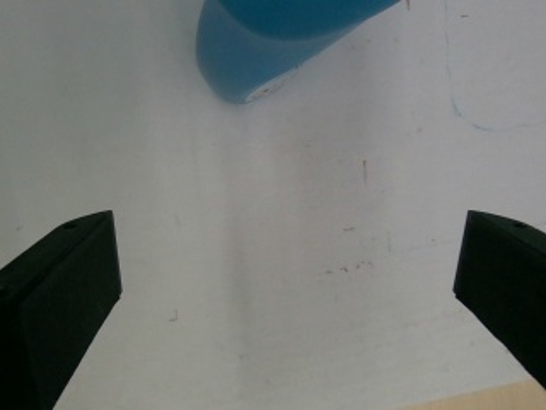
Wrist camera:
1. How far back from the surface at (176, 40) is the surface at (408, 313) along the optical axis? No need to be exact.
6 cm.
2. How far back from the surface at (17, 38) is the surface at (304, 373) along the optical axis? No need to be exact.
6 cm.
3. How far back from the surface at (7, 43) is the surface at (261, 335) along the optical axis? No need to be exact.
5 cm.
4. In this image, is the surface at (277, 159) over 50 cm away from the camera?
Nope.
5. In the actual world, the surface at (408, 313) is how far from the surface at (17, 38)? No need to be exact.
30 cm.
